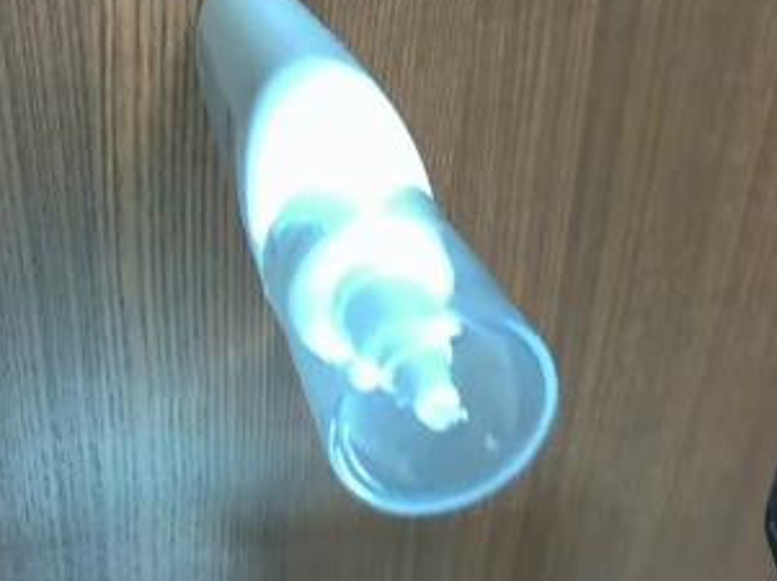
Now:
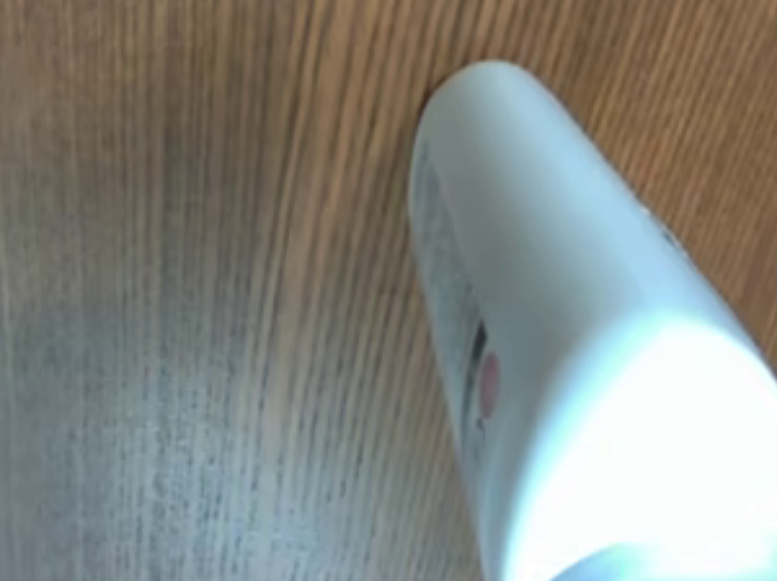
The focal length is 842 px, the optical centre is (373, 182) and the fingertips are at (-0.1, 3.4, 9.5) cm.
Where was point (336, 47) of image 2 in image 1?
out of view
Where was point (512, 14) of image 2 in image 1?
out of view
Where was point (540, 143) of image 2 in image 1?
[255, 0]
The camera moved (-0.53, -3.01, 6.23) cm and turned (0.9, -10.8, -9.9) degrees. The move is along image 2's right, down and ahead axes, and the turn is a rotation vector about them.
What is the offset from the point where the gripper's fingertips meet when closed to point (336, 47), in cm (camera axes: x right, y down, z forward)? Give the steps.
Match in image 1: out of view, so can't triangulate
Depth ≈ 15.9 cm
Right of the camera = (x − centre x) × depth ÷ focal length = (336 − 373) × 15.9 ÷ 842 = -0.7 cm
Down from the camera = (y − centre y) × depth ÷ focal length = (47 − 182) × 15.9 ÷ 842 = -2.5 cm
Offset = (right, down, depth) − fingertips = (-0.7, -2.5, 15.9) − (-0.1, 3.4, 9.5) = (-0.6, -5.9, 6.4) cm
Would closing now pinch that exact spot? no
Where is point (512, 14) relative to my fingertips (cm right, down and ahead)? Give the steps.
Match in image 1: out of view, so can't triangulate
Depth ≈ 15.9 cm
Right of the camera = (x − centre x) × depth ÷ focal length = (512 − 373) × 15.9 ÷ 842 = 2.6 cm
Down from the camera = (y − centre y) × depth ÷ focal length = (14 − 182) × 15.9 ÷ 842 = -3.2 cm
Offset = (right, down, depth) − fingertips = (2.6, -3.2, 15.9) − (-0.1, 3.4, 9.5) = (2.7, -6.6, 6.4) cm
Would closing now pinch that exact spot? no
